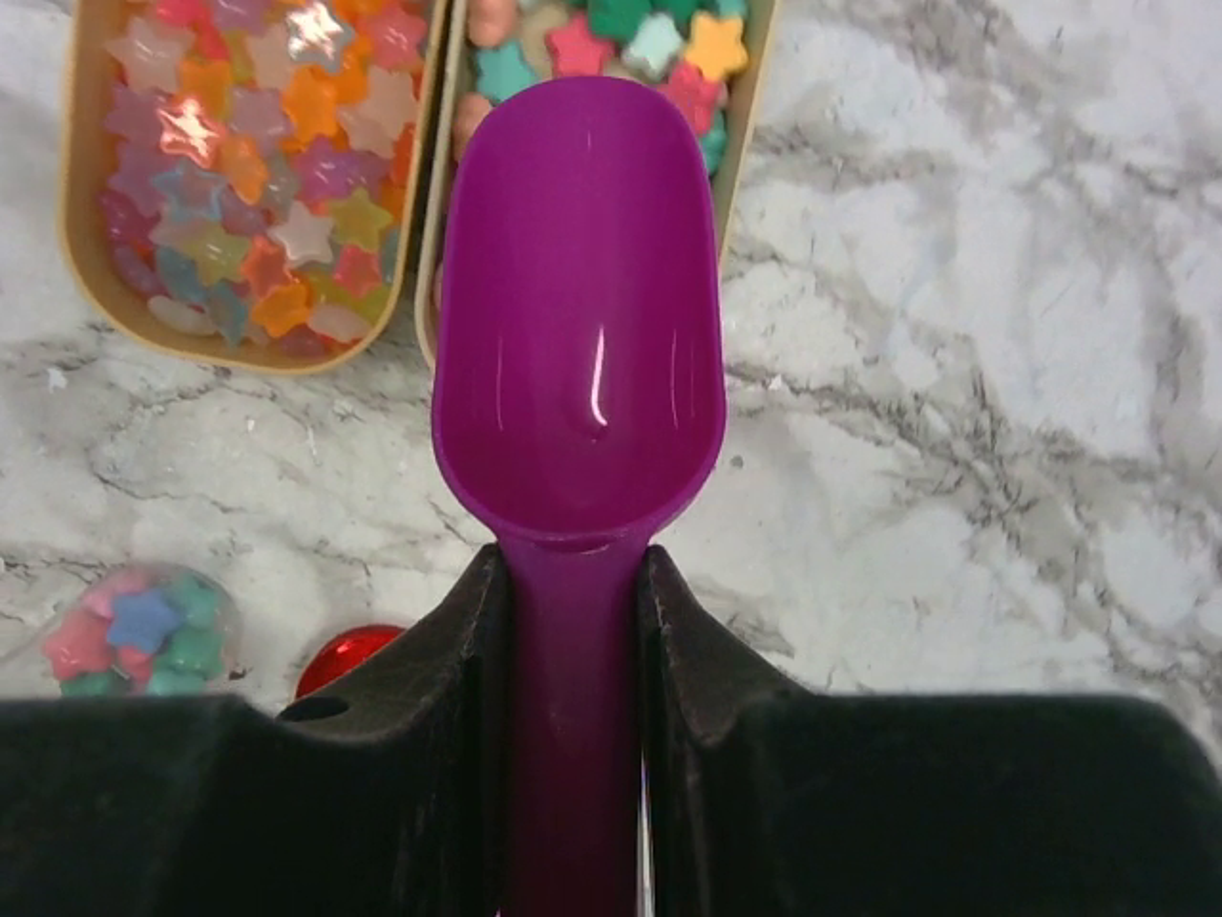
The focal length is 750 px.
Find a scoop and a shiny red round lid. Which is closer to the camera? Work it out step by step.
Scoop: pixel (579, 396), depth: about 15.9 cm
Shiny red round lid: pixel (346, 650), depth: about 31.3 cm
Comparison: 15.9 < 31.3
Closer: scoop
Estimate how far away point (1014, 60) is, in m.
0.303
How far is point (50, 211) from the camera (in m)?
0.259
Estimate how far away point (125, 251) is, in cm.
24.2
